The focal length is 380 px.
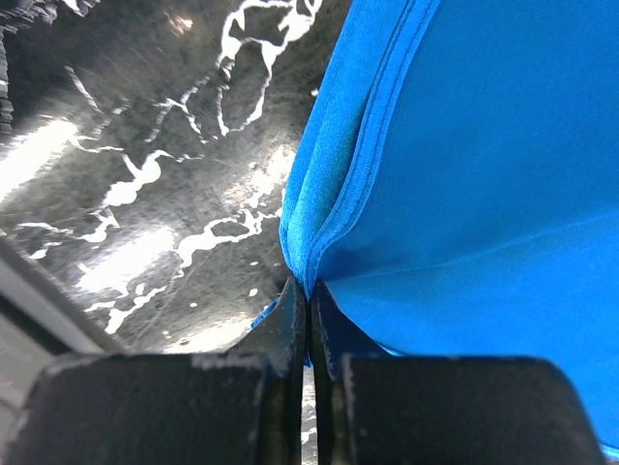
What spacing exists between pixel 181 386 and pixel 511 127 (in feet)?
0.398

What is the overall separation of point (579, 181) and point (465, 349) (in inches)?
3.27

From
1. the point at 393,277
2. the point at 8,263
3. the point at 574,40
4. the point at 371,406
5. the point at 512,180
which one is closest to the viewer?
the point at 371,406

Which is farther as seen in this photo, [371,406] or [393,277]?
[393,277]

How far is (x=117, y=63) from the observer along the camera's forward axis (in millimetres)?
121

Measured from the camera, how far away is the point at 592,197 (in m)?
0.126

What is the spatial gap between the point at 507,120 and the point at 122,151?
0.429 ft

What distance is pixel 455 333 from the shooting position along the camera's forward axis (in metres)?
0.163

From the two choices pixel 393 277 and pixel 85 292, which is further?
pixel 85 292

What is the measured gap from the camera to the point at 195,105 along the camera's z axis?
125 mm

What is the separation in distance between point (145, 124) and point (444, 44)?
99mm

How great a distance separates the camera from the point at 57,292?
177mm

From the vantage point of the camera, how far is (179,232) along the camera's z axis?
0.496 ft

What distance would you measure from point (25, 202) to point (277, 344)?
135mm

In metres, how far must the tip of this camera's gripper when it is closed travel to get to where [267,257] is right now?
0.020

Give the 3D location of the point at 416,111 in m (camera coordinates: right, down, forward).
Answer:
(0.032, -0.038, 0.116)

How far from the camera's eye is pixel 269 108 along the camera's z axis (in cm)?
12.2

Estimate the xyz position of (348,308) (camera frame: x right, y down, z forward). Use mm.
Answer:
(14, 29, 155)

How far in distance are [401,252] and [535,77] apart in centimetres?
6.9

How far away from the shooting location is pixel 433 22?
10.3 centimetres

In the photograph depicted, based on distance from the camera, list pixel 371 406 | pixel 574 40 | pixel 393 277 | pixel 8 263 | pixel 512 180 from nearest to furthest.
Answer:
pixel 371 406, pixel 574 40, pixel 512 180, pixel 393 277, pixel 8 263

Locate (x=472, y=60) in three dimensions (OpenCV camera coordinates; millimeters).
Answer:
(46, -51, 108)

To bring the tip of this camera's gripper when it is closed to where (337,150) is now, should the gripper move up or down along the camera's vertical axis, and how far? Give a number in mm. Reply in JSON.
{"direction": "up", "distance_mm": 47}

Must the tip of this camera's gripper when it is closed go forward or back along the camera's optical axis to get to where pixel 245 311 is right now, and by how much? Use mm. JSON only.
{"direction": "forward", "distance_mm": 19}

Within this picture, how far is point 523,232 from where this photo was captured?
0.446 feet

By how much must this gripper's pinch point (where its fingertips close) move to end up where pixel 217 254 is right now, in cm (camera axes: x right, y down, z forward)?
(-3.7, -1.2, 0.5)
